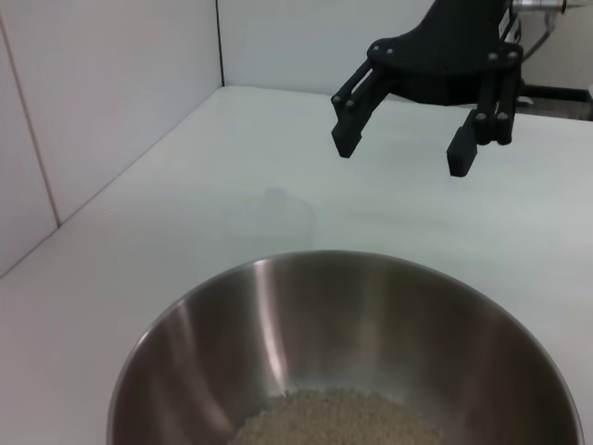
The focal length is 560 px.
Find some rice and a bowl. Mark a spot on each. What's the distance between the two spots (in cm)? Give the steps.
Rice: pixel (334, 417), depth ≈ 36.4 cm
Bowl: pixel (277, 306), depth ≈ 36.9 cm
Offset in the image plane ≈ 7.9 cm
Depth offset = 36.9 − 36.4 = 0.5 cm
Straight-line distance = √(offset in the image plane² + depth offset²) = √(7.9² + 0.5²) = 7.9 cm
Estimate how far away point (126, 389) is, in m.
0.275
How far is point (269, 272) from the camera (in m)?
0.362
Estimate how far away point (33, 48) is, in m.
0.484
